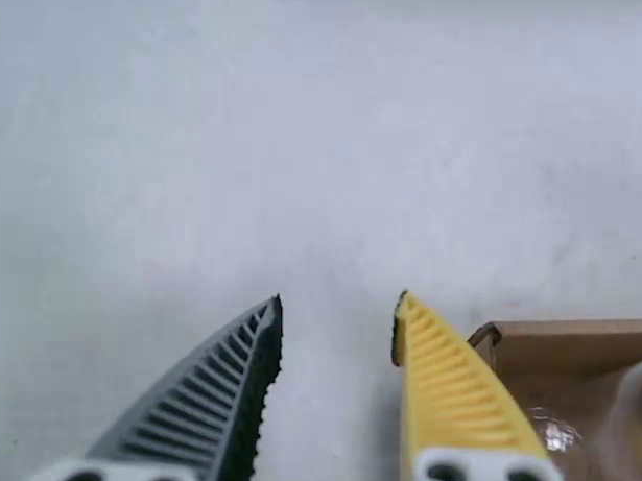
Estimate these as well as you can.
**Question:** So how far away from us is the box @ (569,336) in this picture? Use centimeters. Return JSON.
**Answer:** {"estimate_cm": 15.5}

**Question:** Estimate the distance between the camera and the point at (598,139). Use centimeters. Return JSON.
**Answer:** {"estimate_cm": 26.4}

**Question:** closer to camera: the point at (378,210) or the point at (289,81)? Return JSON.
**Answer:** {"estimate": "point at (378,210)"}

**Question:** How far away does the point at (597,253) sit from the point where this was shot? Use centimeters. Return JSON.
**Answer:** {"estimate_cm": 22.6}

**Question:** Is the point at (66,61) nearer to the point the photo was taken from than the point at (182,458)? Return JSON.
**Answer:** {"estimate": false}

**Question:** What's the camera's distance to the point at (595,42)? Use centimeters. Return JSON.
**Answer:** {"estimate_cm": 30.7}

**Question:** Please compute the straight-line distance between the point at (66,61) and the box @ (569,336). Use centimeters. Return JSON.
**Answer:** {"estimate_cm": 32.6}

